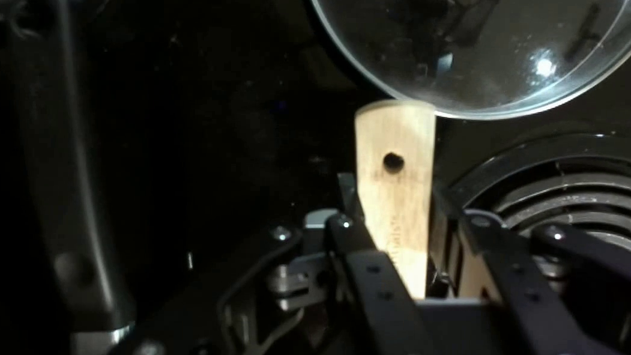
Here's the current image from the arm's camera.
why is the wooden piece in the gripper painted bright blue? it isn't blue, it's a pale, natural wood colour.
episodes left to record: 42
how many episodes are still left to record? 42 episodes
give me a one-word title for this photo kitchen
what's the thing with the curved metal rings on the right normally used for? heating pots and pans
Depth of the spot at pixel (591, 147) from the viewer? about 10.7 in
